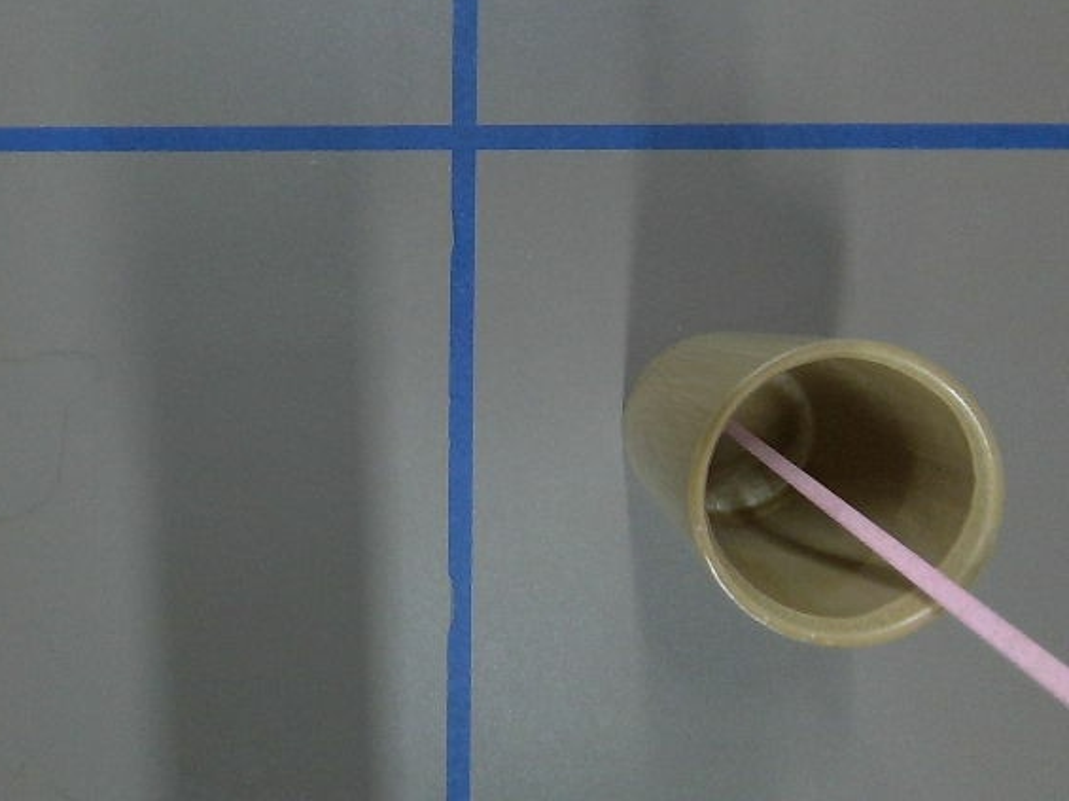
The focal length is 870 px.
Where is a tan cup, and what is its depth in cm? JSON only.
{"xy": [861, 411], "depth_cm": 30.1}
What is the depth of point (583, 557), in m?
0.36
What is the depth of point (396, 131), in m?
0.36
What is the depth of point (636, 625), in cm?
36.5
